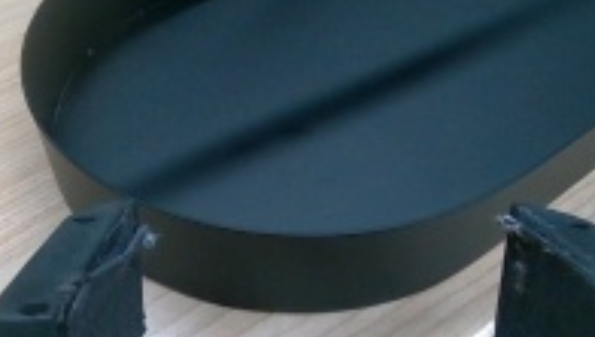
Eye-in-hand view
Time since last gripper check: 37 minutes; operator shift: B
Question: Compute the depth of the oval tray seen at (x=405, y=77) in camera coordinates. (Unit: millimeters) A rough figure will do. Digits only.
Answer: 220

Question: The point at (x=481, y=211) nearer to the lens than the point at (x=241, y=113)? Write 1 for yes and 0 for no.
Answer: 1

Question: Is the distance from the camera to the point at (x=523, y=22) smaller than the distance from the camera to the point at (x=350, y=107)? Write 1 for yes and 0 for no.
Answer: 0

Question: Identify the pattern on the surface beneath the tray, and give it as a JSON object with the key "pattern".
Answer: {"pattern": "wood grain"}

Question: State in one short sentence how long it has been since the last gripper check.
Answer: It has been 37 minutes since the last gripper check.

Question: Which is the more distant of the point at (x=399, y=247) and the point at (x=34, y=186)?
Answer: point at (x=34, y=186)

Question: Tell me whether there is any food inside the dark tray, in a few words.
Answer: No, it's empty.

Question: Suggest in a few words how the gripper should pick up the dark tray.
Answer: Grip its raised rim, keeping it level.

